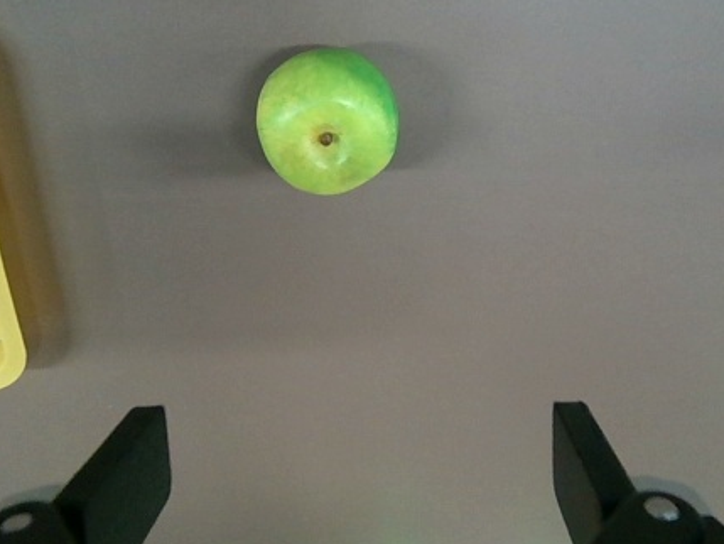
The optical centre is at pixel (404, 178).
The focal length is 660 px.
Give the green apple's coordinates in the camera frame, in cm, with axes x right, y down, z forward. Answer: (-4.0, -3.0, 34.7)
